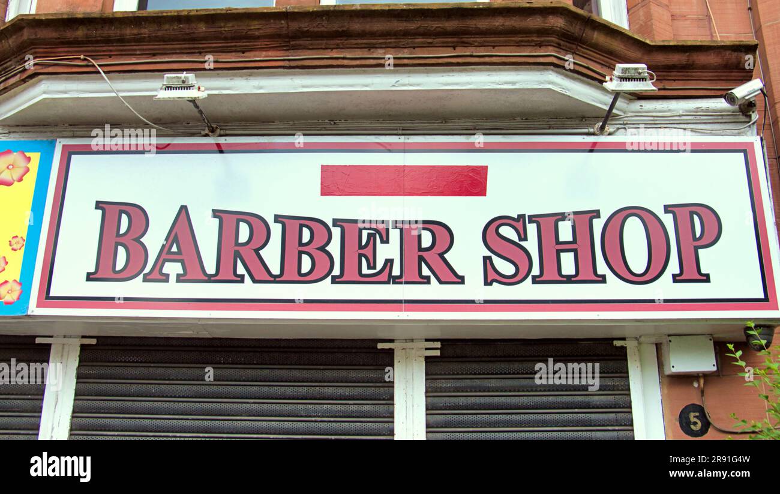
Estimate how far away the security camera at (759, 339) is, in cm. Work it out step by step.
Edges: (744, 334), (774, 334)
Physical span ≈ 21.7 cm
Apparent span = 774 - 744 = 30 px
Focal length ≈ 650 px
Depth = focal length × physical span / apparent span = 650 × 21.7 / 30 = 470.2 cm
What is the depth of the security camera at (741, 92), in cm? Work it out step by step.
Edges: (725, 102), (763, 83)
Physical span ≈ 32.1 cm
Apparent span = √((763 - 725)² + (102 - 83)²) = 42 px
Depth = focal length × physical span / apparent span = 650 × 32.1 / 42 = 496.8 cm
